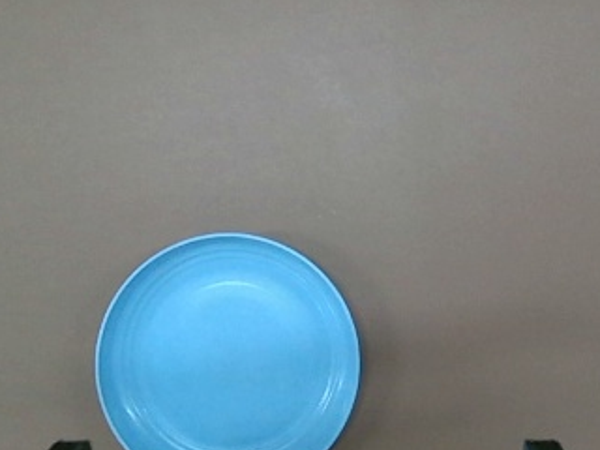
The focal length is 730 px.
Question: Can you tell how far the spot at pixel (430,330) is from the camera? Tell me briefly.
Answer: Close to 57 cm.

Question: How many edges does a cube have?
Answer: A cube has 12 edges.

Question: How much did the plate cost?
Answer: I can't tell the plate's price from the photo.

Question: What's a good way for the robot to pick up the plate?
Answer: Grip it by the rim.

Question: Quick one: depth of the empty blue plate at (229,362)? Tell me briefly.
Answer: The depth is 58 cm.

Question: What depth does the camera see the spot at pixel (456,276) at? Tell me briefly.
Answer: 57 cm, roughly.

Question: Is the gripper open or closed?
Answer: Open.

